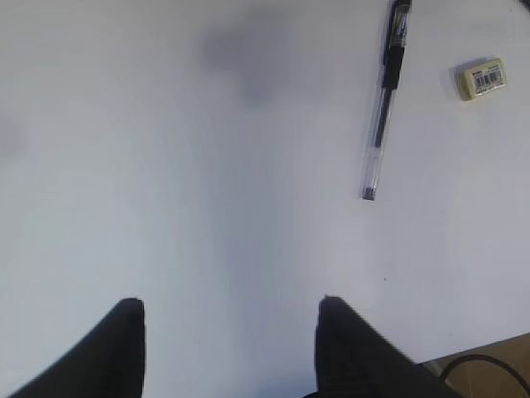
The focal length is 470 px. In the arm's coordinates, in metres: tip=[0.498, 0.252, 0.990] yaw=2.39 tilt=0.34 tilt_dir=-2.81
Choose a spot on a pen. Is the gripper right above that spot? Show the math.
Pen: at (400, 9)
Where the gripper would land: (177, 231)
Gap right in the image ≈ 0.161 m
Gap up in the image ≈ 0.160 m
Image right, in the arm's axes = (cos(yaw), sin(yaw)) = (cos(2.39), sin(2.39)) = (-0.731, 0.683)
Image up, in the arm's axes = (-sin(yaw), cos(yaw)) = (-0.683, -0.731)
Move = gap right · image right + gap up · image up = 0.161 · (-0.731, 0.683) + 0.160 · (-0.683, -0.731) = (-0.227, -0.007) m
Target = tip + move = (0.498, 0.252) + (-0.227, -0.007) = (0.271, 0.245) m
Length of the move = √((-0.227)² + (-0.007)²) = 0.227 m
Lined up (within 0.02 m)? 0.227 ≥ 0.02, so no
